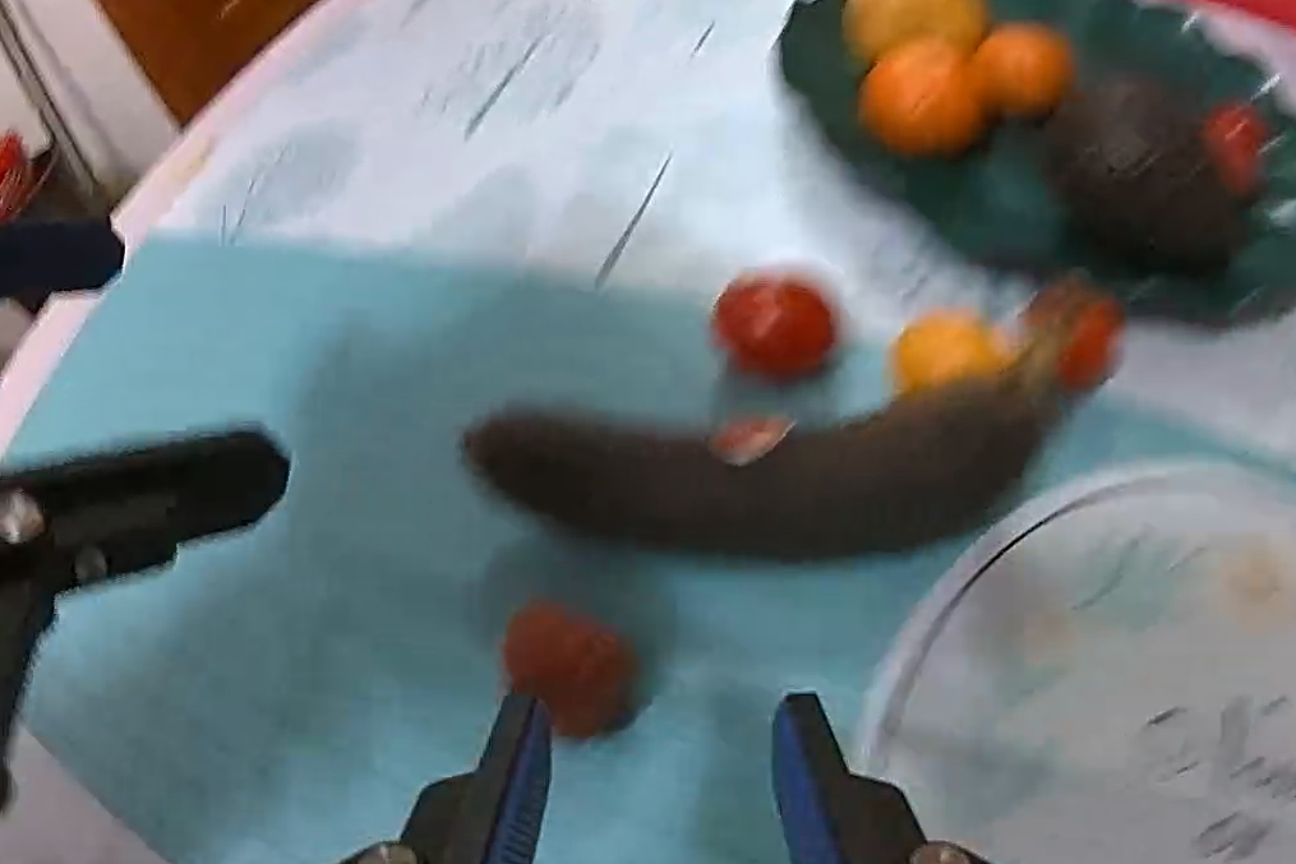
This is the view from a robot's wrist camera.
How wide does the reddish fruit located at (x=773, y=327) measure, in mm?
34 mm.

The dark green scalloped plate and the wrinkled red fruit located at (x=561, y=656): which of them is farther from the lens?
The dark green scalloped plate.

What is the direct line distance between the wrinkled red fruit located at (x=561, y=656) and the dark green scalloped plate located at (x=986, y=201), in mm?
207 mm.

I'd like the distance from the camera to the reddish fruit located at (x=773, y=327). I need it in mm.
205 mm.

